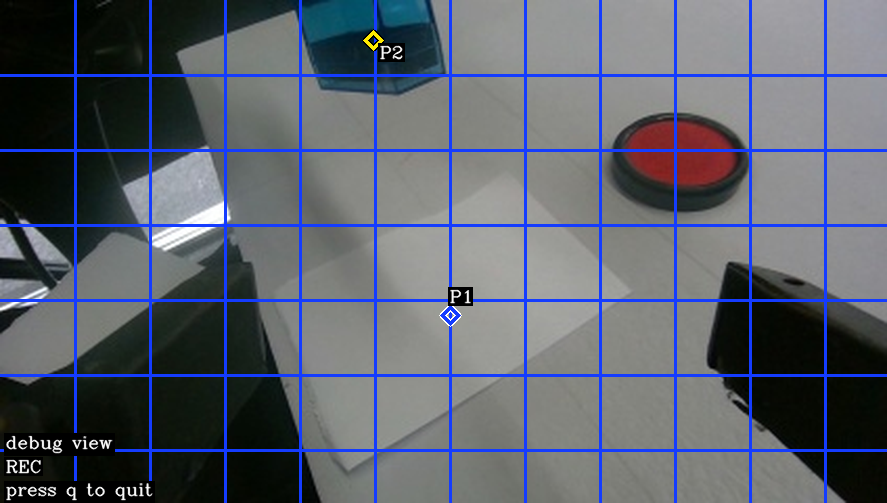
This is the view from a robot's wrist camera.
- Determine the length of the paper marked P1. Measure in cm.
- Around 15.2 centimetres
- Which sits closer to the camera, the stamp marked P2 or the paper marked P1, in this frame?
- The stamp
